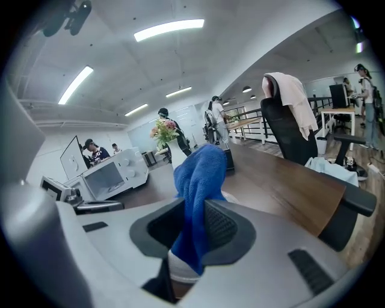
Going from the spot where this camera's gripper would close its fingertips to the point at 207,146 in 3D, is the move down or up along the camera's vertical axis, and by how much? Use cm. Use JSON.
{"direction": "up", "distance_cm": 6.4}

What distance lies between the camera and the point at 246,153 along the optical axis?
18.53 inches

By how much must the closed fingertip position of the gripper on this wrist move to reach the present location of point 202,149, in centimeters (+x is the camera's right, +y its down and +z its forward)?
(1.9, -5.8, 3.0)

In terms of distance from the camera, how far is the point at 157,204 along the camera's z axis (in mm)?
80

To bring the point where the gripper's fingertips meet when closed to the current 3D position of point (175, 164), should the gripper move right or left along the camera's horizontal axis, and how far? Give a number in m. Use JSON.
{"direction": "left", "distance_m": 0.090}

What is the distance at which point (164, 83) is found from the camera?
12.266 feet

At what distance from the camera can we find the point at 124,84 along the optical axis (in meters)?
2.527

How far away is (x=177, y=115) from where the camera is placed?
4.914 meters

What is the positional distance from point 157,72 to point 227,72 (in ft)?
8.907

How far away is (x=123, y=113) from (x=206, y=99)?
4.827 meters

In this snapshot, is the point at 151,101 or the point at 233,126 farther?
the point at 151,101

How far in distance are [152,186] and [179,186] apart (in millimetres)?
466

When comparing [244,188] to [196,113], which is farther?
[196,113]

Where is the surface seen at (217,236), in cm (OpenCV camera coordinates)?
(2.3, 8.4, 7.1)

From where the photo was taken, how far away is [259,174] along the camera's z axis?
0.915ft

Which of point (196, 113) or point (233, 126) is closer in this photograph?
point (233, 126)

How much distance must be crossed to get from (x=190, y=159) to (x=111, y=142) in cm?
508.7

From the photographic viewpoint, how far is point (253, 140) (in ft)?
9.294

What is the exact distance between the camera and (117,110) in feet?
12.412

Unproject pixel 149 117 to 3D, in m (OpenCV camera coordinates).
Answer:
(-2.475, -2.016, 4.597)

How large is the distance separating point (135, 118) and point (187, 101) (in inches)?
125.49

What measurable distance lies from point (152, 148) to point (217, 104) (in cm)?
384.0

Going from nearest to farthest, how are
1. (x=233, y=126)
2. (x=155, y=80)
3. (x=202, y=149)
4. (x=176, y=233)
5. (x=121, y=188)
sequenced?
1. (x=176, y=233)
2. (x=202, y=149)
3. (x=121, y=188)
4. (x=233, y=126)
5. (x=155, y=80)

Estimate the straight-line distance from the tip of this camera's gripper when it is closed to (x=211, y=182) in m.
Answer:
0.033

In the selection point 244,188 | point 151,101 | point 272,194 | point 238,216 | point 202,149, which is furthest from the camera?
point 151,101

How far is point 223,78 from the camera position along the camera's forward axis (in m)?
2.987

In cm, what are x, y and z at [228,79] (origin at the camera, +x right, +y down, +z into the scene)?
(131.0, -283.0, 275.3)
